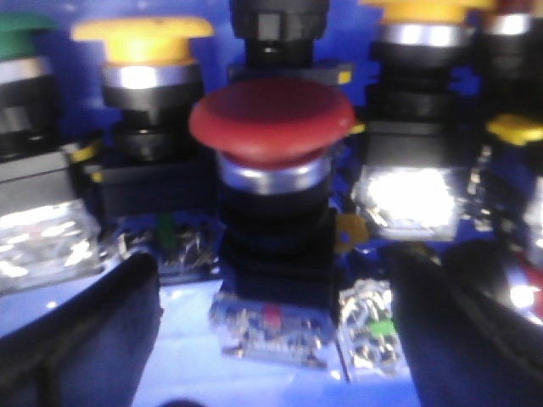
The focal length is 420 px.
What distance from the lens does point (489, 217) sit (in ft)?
0.41

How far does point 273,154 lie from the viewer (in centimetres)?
8.4

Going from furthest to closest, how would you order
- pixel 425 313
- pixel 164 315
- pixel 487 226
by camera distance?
pixel 164 315 > pixel 487 226 > pixel 425 313

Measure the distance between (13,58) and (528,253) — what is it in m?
0.15

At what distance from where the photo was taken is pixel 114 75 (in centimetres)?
10.6

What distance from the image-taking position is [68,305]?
8.5 centimetres

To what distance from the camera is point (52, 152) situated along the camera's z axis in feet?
0.37

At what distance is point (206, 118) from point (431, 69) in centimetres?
6.7

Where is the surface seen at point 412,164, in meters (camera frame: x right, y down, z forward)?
(0.042, -0.006, 0.125)

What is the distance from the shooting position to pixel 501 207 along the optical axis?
4.64 inches

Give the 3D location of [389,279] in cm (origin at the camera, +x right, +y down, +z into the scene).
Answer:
(3.5, 2.7, 12.3)

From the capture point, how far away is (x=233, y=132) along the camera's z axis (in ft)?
0.28

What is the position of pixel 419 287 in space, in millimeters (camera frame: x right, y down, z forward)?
(35, 24, 99)

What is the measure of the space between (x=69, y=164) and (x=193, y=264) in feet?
0.15

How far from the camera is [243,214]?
0.10 metres

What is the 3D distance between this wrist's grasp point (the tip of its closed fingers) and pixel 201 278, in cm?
2.7

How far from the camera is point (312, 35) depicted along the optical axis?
0.387 ft

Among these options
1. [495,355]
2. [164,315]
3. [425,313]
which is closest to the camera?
[495,355]

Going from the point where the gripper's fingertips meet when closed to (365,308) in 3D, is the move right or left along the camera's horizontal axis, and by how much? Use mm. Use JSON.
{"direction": "right", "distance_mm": 33}

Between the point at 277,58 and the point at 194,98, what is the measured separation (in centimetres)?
2.7

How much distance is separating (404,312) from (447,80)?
6.6cm

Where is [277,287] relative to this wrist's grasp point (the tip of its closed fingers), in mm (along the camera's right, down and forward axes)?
(2, -8, -14)

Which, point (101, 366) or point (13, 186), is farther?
point (13, 186)

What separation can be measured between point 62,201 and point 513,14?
0.13m

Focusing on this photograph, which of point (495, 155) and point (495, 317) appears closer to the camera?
point (495, 317)

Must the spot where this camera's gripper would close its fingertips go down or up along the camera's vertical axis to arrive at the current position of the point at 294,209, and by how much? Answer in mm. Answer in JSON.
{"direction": "up", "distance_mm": 28}

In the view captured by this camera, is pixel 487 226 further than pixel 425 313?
Yes
